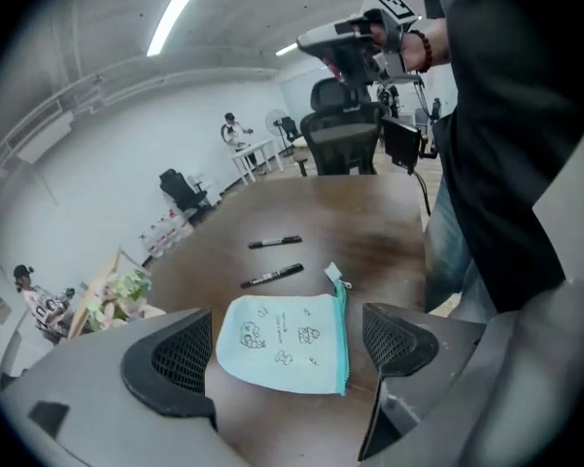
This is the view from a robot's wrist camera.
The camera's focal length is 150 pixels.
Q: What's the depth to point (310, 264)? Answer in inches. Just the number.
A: 11.7
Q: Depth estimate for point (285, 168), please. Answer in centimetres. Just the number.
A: 339.9
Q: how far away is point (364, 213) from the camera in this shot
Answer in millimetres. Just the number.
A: 357
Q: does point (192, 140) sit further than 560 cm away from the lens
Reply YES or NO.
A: NO
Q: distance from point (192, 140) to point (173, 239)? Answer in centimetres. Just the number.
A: 217.3
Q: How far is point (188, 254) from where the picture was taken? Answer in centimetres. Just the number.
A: 46.7
